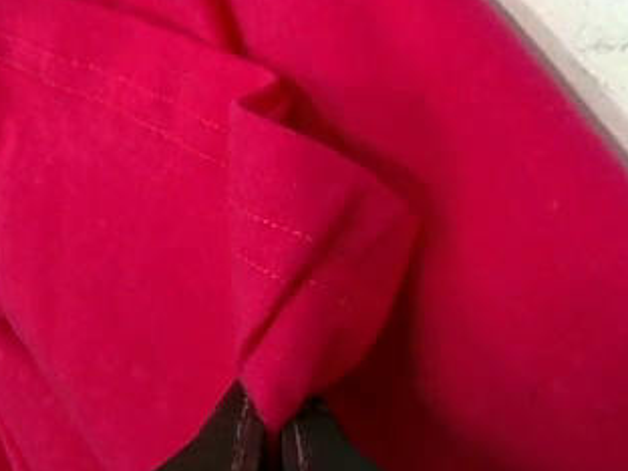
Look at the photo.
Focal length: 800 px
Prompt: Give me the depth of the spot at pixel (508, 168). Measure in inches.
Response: Its depth is about 5.0 inches.

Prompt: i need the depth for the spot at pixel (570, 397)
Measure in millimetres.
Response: 116 millimetres or so.

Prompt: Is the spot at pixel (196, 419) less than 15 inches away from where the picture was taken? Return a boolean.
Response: true

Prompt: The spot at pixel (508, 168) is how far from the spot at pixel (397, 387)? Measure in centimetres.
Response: ~4.1 centimetres

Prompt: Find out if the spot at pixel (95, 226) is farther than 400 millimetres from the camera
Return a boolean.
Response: false

